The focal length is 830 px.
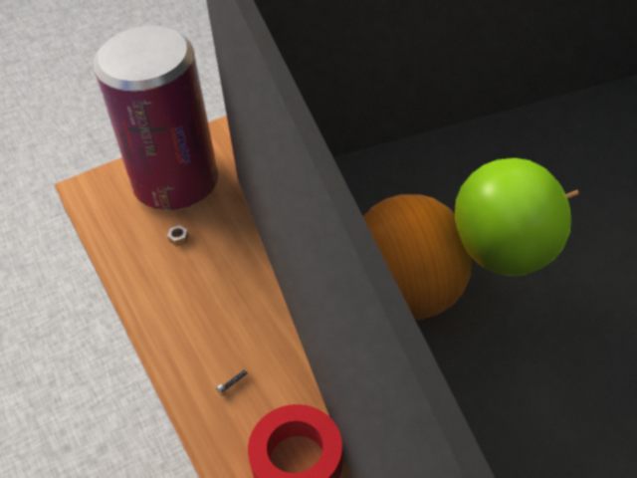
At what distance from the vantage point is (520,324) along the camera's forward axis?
53.2 cm

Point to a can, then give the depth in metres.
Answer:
(158,116), 0.541 metres

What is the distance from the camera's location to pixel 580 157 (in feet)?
2.053

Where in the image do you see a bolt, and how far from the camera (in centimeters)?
(229, 383), 51.1 centimeters

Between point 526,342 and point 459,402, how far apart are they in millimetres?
62

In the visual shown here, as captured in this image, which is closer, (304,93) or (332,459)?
(332,459)

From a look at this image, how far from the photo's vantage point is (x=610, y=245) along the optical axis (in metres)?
0.570

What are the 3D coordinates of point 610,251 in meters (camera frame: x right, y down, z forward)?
(0.200, 0.009, 0.566)

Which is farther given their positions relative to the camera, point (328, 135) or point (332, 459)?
point (328, 135)

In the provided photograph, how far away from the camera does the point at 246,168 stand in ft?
1.832

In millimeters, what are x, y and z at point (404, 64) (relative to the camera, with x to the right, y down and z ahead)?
(62, -125, 594)

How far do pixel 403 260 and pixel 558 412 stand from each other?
0.130m

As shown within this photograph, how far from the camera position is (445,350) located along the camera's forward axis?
522mm

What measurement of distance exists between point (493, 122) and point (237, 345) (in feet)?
0.907

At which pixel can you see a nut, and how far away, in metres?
[175, 232], 0.597 metres

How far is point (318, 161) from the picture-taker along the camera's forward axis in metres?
0.328

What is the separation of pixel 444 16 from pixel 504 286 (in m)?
0.191

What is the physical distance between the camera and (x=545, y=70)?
646mm

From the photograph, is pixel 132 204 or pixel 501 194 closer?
pixel 501 194

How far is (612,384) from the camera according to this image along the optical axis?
0.500 m
